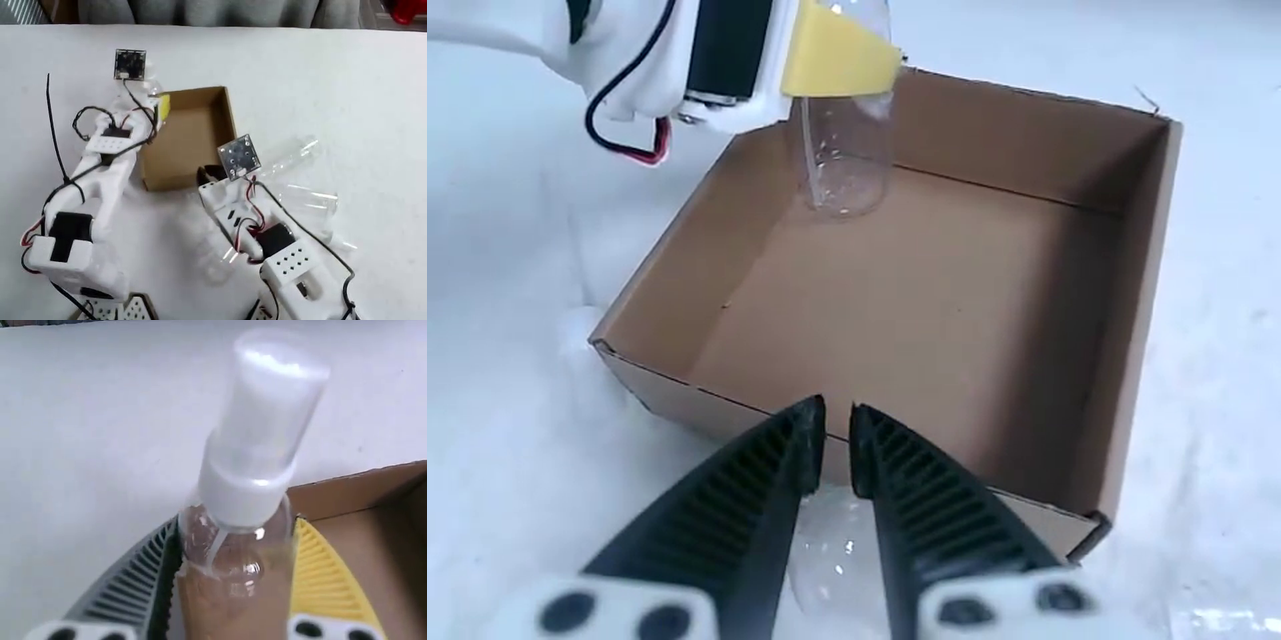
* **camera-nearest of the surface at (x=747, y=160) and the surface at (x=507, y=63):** the surface at (x=747, y=160)
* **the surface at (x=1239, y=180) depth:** 10.9 inches
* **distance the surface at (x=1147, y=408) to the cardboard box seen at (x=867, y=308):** 4.4 inches
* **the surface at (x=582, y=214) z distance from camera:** 11.5 inches
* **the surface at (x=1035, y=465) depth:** 8.5 inches
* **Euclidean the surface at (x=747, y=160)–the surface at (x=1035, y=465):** 6.3 inches
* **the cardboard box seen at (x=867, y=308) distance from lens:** 10.0 inches
